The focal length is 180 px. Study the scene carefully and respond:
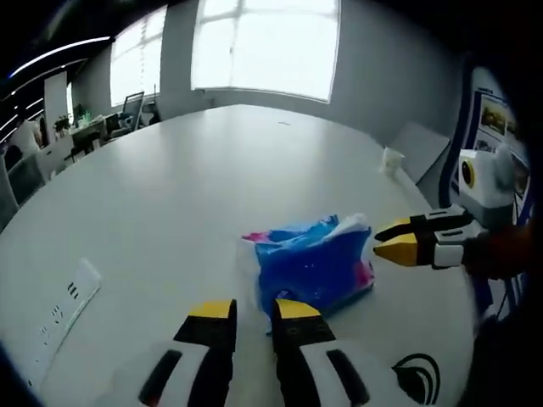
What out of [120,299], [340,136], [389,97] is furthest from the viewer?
[389,97]

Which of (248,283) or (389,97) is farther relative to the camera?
(389,97)

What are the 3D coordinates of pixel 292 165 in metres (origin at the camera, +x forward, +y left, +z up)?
(0.372, -0.061, 0.105)

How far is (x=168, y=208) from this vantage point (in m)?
0.241

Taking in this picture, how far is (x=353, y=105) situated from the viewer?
1371mm

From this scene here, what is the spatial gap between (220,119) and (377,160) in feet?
2.172

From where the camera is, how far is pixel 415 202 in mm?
327

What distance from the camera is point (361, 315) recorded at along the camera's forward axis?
5.55 inches

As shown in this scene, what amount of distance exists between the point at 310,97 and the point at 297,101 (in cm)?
14.3

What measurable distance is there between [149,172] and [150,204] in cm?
12.4

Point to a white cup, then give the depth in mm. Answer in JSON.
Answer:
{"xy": [392, 159], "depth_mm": 432}

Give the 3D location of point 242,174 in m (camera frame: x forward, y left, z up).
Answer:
(0.325, 0.040, 0.075)

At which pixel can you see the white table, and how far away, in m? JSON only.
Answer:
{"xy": [187, 186], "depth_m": 0.284}

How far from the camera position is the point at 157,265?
168mm

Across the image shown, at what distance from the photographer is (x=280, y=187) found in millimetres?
300

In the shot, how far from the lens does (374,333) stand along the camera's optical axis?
0.405 feet

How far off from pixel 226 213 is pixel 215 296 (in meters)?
0.119

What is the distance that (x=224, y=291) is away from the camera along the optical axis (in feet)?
0.517

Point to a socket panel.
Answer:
(64, 309)

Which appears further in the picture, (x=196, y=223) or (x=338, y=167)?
(x=338, y=167)
